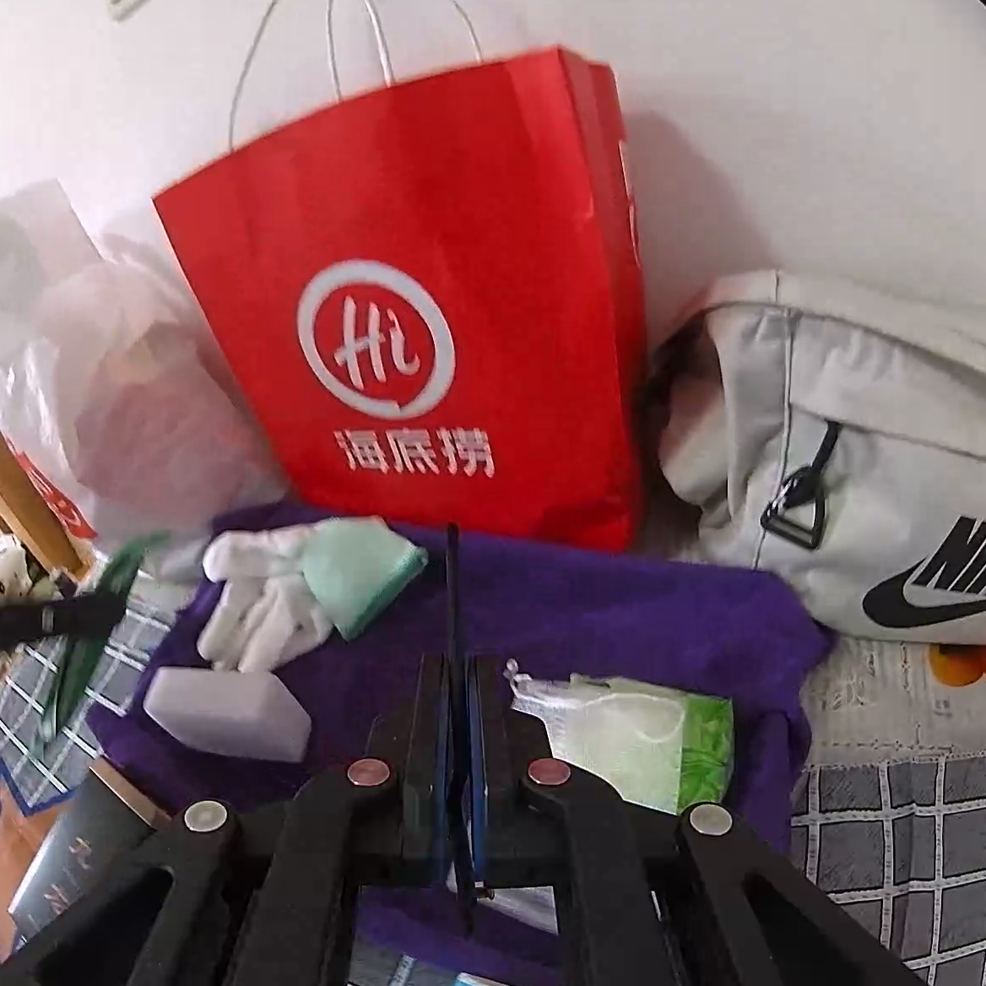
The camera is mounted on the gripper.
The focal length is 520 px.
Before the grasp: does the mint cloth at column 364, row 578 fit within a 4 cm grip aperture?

Nope.

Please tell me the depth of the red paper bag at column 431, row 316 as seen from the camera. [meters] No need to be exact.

0.22

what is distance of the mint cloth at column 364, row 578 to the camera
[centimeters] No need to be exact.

30

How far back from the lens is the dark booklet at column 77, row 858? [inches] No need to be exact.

6

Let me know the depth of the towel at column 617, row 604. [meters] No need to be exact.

0.27

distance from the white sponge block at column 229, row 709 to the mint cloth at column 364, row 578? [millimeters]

113

